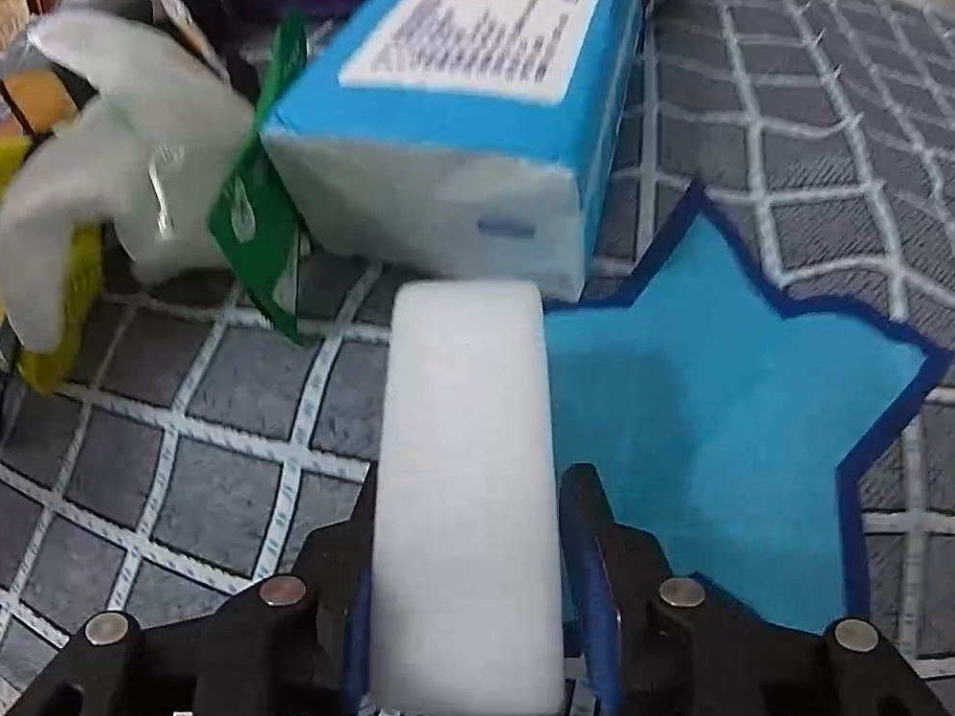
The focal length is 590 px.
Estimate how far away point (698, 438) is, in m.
0.142
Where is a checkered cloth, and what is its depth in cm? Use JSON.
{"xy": [901, 156], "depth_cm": 18.6}
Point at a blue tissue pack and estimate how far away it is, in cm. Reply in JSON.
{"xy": [450, 135], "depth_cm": 13.6}
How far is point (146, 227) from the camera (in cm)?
16.0
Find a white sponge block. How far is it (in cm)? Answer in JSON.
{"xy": [466, 532], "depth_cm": 8.5}
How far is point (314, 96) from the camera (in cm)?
15.1
